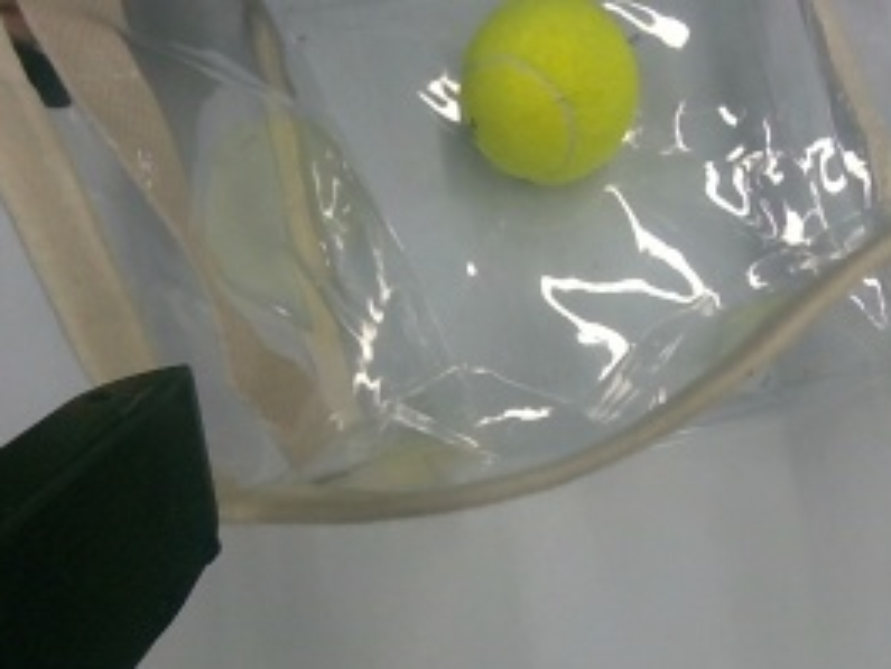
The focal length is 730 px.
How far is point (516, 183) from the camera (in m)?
0.311
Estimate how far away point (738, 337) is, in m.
0.304
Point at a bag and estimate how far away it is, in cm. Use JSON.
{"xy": [448, 327], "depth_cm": 30.0}
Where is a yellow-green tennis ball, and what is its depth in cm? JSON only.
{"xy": [549, 62], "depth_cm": 24.8}
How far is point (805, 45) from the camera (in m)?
0.323
